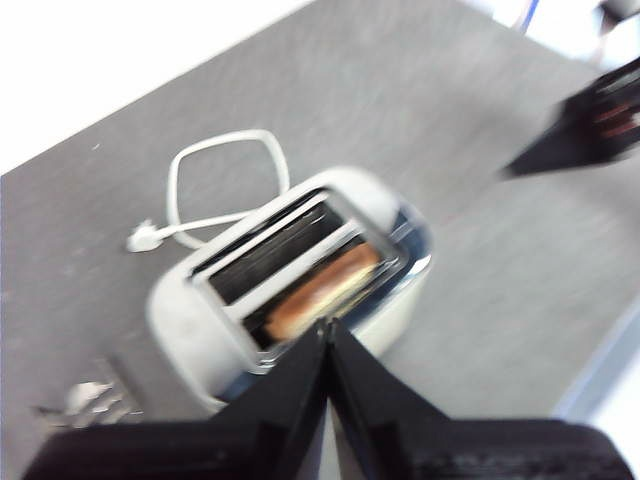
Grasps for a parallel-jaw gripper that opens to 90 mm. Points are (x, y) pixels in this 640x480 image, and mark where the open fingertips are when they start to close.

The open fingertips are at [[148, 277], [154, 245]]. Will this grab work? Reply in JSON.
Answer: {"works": false, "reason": "finger_hits_object"}

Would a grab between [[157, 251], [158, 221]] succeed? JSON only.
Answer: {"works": true}

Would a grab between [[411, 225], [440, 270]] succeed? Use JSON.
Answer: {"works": false, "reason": "slips"}

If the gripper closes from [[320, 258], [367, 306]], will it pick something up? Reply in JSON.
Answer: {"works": true}

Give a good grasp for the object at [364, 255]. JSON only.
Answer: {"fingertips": [[292, 280], [321, 334]]}

